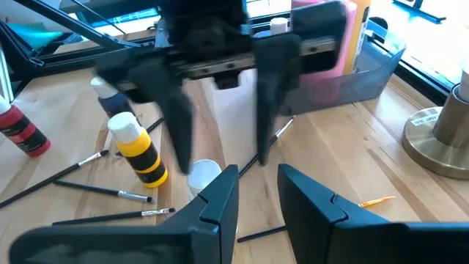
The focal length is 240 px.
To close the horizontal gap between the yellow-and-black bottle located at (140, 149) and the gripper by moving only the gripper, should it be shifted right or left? left
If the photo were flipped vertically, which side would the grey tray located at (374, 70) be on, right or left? right
